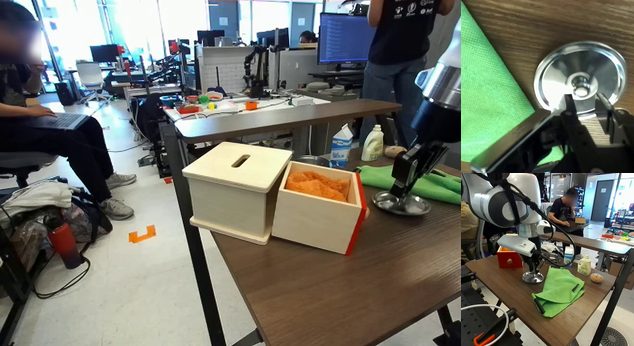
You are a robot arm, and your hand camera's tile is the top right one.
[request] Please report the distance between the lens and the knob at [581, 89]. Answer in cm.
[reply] Estimated at 16.1 cm.
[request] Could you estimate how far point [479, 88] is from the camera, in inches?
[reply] 7.8 in, roughly.
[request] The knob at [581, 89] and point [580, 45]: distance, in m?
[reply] They're about 0.040 m apart.
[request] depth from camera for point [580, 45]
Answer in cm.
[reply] 14.8 cm or so.
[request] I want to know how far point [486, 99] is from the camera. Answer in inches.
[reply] Approximately 8.1 in.
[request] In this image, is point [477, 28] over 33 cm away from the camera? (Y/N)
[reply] N
